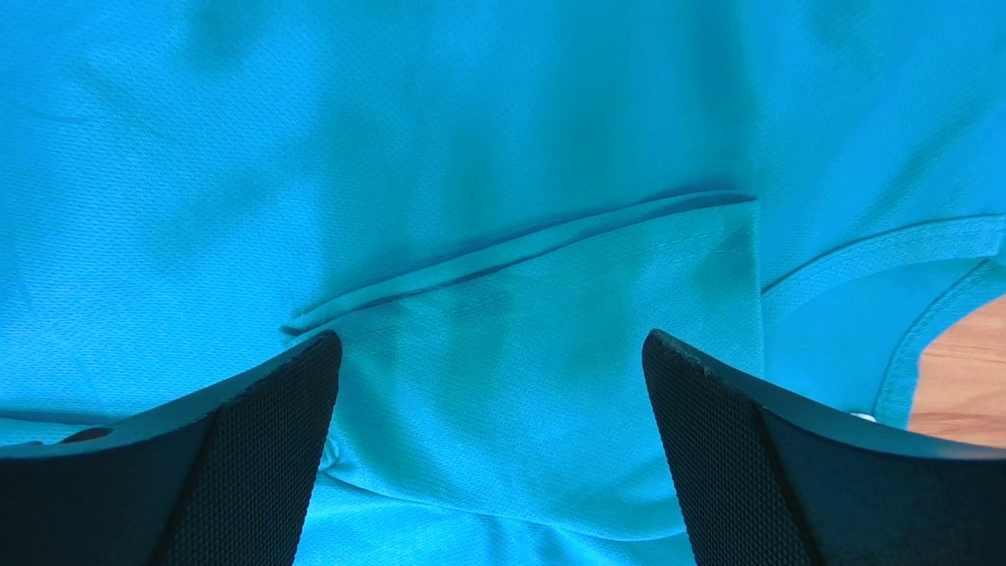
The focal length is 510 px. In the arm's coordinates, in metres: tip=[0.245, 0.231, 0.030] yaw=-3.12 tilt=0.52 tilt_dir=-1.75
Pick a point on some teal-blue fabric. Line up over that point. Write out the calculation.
Teal-blue fabric: pixel (487, 183)
Where the gripper would land: (490, 317)
Offset right in the image ~ 0.000 m
Offset up in the image ~ 0.044 m
Image right, in the arm's axes = (cos(yaw), sin(yaw)) = (cos(-3.12), sin(-3.12)) = (-1.000, -0.022)
Image up, in the arm's axes = (-sin(yaw), cos(yaw)) = (0.022, -1.000)
Move = offset right * image right + offset up * image up = 0.000 * (-1.000, -0.022) + 0.044 * (0.022, -1.000) = (0.001, -0.044) m
Goal = tip + move = (0.245, 0.231) + (0.001, -0.044) = (0.246, 0.187) m
Length of the move = sqrt(0.001**2 + (-0.044)**2) = 0.044 m
Lined up before the move (within 0.02 m)? 0.044 >= 0.02, so no
